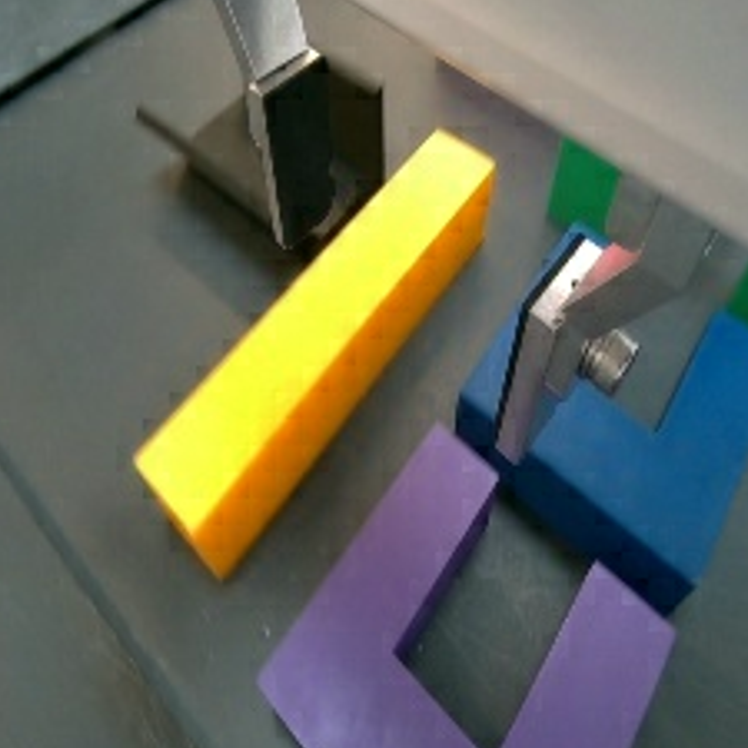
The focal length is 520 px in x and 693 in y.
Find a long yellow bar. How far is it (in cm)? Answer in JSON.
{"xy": [224, 463], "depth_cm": 19.8}
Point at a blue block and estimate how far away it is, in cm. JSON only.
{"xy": [636, 500], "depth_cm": 19.0}
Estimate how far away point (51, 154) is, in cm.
35.1
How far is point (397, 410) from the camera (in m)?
0.25
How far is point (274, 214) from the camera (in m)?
0.17
